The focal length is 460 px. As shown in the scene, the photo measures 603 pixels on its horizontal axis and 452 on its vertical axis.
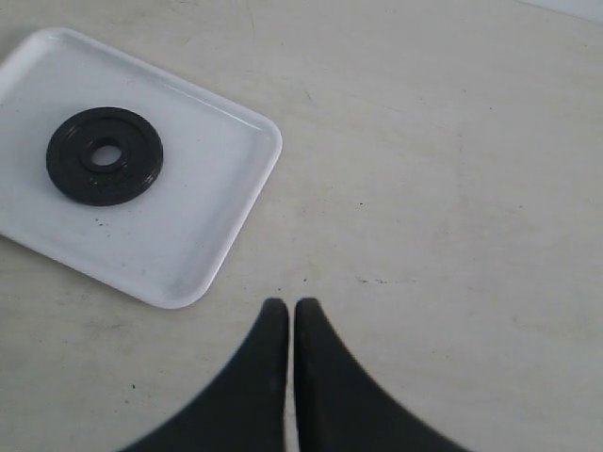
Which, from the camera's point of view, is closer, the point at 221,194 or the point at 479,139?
the point at 221,194

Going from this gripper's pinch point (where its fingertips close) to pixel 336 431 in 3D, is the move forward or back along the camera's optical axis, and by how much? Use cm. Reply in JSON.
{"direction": "back", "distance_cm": 5.7}

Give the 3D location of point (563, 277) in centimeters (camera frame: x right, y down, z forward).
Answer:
(23.3, 6.2, 41.4)

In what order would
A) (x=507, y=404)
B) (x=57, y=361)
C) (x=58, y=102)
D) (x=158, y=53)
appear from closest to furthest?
(x=57, y=361) → (x=507, y=404) → (x=58, y=102) → (x=158, y=53)

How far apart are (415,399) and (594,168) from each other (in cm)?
30.1

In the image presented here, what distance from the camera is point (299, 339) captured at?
94 mm

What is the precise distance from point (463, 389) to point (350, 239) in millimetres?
145

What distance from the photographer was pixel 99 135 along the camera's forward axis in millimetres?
395

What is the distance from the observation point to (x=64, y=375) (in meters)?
0.33

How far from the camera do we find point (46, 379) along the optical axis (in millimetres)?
326

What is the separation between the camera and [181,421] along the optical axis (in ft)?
0.22

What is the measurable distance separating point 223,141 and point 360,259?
0.16 metres

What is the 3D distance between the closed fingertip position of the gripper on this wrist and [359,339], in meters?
0.26

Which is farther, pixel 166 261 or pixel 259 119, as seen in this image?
pixel 259 119

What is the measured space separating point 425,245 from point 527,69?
10.05 inches

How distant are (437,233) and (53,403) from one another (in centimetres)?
32.6

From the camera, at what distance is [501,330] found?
1.266 ft

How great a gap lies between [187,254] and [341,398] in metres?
0.32

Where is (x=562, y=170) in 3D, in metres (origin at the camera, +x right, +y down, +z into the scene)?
(0.259, -0.035, 0.463)

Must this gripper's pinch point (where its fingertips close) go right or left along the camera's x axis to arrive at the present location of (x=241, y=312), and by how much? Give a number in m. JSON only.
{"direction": "left", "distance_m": 0.045}

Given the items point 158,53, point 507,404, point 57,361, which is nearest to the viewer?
point 57,361

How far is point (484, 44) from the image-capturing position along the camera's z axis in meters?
0.52

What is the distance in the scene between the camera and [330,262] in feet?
1.28

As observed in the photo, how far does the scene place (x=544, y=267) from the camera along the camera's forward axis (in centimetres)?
41.5

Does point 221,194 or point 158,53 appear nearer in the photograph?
point 221,194

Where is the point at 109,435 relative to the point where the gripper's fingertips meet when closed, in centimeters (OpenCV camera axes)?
(-12.8, 12.3, 19.7)

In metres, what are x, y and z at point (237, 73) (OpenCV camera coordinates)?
(-0.062, -0.131, 0.459)
